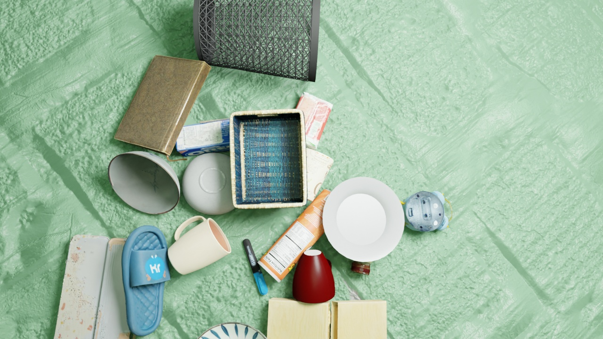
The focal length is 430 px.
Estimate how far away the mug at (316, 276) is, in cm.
88.4
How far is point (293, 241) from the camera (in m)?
0.88
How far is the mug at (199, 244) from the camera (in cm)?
87.7
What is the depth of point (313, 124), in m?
0.95
